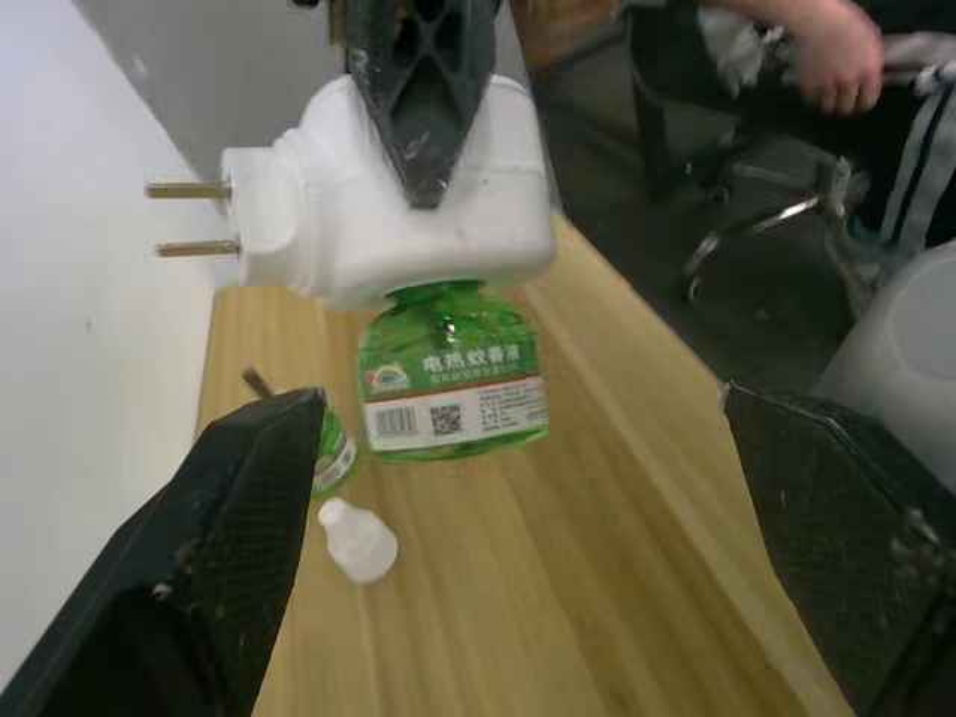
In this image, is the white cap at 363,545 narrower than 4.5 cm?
Yes.
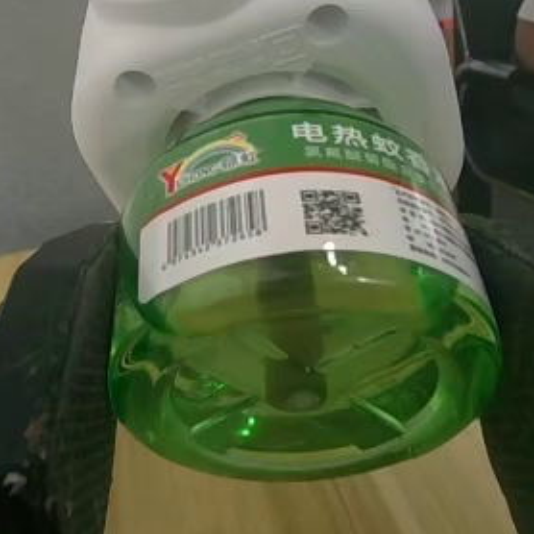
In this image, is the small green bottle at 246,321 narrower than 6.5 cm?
Yes.
